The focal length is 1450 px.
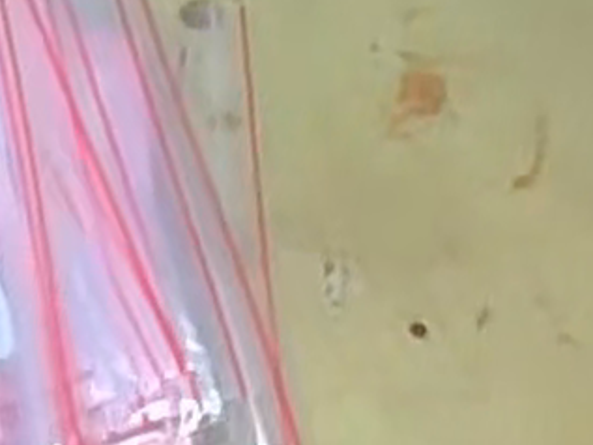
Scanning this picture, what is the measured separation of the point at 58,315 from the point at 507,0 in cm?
15.6

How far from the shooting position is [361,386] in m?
0.32

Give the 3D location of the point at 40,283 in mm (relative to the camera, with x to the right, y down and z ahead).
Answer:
(-56, 13, 311)

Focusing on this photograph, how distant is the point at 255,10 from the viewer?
1.252 ft

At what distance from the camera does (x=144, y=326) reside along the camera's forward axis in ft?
1.01

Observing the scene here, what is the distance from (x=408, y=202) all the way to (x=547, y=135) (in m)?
0.04

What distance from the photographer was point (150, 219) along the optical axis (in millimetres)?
326

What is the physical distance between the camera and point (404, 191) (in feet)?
1.16

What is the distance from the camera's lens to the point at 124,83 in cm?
35.0

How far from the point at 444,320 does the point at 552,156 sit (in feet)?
0.18

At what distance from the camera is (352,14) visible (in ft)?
1.26

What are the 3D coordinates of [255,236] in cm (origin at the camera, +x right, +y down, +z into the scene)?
(-1.0, 0.3, 33.8)

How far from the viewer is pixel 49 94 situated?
341 millimetres

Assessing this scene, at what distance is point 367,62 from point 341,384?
9.4 centimetres

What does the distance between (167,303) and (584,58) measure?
0.13 metres

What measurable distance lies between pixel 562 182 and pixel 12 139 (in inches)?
5.23

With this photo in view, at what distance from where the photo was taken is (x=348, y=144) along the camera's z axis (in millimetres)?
360

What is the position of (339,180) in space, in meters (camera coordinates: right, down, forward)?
(0.010, -0.010, 0.354)
